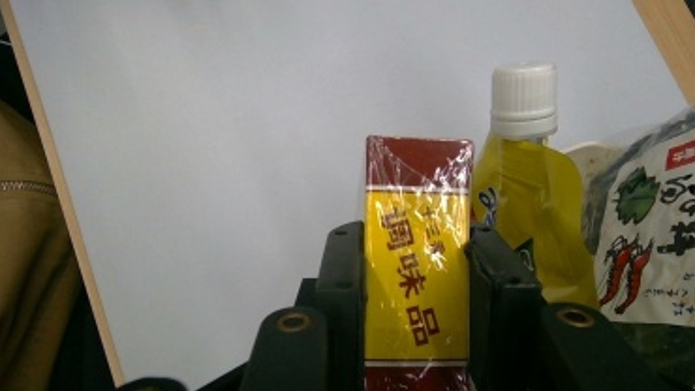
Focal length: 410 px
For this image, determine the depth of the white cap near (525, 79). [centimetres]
approximately 12.2 centimetres
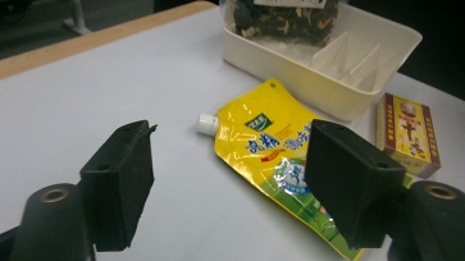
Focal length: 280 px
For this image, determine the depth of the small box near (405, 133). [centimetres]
approximately 32.6 centimetres
